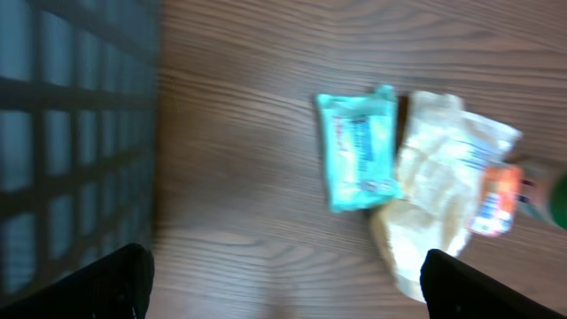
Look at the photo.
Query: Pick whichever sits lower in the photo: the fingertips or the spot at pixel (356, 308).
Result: the spot at pixel (356, 308)
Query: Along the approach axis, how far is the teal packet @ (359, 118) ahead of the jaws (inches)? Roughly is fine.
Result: 8 inches
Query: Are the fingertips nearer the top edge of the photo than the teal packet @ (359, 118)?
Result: no
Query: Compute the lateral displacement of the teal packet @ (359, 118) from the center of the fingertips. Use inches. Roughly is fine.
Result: 3 inches to the right
